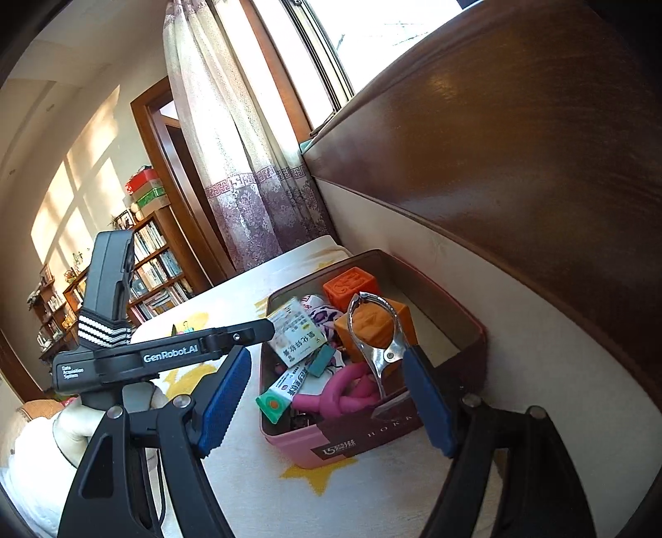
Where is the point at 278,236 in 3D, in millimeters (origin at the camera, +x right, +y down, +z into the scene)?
(-195, -190, 1032)

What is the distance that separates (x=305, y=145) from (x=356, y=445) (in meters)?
1.033

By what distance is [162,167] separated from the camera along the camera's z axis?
1.485 m

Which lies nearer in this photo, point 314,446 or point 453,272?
point 314,446

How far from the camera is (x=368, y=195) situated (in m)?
0.290

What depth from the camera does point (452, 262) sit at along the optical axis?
177 millimetres

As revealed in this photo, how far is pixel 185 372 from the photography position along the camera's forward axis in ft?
1.225

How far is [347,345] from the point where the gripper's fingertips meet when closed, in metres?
0.118

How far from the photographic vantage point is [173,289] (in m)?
1.766

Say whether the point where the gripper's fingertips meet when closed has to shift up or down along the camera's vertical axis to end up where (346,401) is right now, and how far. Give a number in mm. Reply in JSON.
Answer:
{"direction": "down", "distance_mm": 59}

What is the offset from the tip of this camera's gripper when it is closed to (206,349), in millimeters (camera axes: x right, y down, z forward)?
(-72, 4, 7)

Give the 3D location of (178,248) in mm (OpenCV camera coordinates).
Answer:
(-1086, -253, 1643)

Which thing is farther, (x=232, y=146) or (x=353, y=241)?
(x=232, y=146)

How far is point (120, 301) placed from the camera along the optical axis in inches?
5.11

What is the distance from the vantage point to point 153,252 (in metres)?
1.612

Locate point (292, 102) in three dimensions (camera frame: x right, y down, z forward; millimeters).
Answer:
(-148, -822, 944)

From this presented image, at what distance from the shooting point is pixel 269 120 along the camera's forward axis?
2.874 feet

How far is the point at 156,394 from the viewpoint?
148 mm

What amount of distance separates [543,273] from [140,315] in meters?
2.452

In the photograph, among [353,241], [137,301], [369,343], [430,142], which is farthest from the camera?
[137,301]

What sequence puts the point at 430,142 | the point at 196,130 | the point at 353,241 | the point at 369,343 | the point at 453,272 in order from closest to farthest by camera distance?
1. the point at 430,142
2. the point at 453,272
3. the point at 369,343
4. the point at 353,241
5. the point at 196,130

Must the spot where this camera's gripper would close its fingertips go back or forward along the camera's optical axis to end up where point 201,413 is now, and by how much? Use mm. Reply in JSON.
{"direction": "back", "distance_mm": 61}

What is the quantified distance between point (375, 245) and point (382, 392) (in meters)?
0.296

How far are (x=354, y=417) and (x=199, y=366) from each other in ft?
1.075

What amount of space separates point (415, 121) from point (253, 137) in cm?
97.5

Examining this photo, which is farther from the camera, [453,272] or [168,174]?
[168,174]
